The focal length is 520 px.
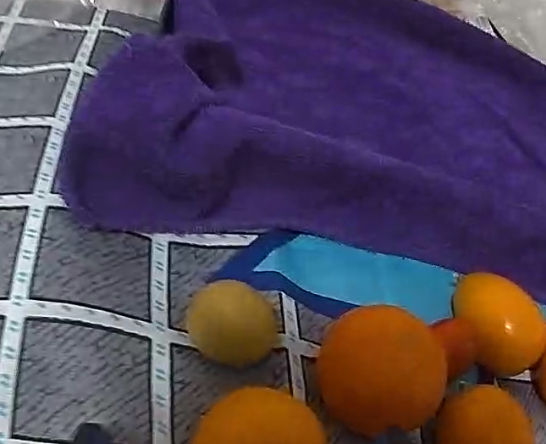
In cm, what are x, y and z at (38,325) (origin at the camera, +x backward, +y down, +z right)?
(-13.1, 2.7, -6.5)

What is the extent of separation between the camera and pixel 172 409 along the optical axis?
0.428 ft

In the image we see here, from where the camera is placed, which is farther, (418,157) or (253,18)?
(253,18)

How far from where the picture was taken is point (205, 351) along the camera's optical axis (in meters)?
0.14

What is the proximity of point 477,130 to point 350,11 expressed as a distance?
0.365ft

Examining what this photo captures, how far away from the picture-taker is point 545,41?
441mm

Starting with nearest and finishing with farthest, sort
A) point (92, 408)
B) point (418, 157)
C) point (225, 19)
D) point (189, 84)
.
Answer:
point (92, 408)
point (189, 84)
point (418, 157)
point (225, 19)

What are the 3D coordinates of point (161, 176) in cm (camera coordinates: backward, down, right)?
(-15.2, -1.4, -3.3)

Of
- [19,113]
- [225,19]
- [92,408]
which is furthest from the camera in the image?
[225,19]

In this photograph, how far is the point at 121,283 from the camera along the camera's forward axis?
15.1 cm

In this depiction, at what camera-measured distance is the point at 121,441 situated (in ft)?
0.39

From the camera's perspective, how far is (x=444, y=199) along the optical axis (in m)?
0.18

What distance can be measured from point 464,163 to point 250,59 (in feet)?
0.40

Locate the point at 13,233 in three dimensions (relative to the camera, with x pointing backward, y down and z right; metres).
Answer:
(-0.147, 0.002, -0.080)

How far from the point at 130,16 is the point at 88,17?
2.4cm

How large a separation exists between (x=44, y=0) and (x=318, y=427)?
9.59 inches

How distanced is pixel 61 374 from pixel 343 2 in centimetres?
28.7

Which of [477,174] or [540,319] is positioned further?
[477,174]

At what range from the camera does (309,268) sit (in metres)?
0.18

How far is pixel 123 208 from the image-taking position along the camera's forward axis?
0.15 m

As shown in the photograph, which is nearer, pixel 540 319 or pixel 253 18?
pixel 540 319

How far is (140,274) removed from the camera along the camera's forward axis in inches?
6.17

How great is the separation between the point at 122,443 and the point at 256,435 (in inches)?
1.44
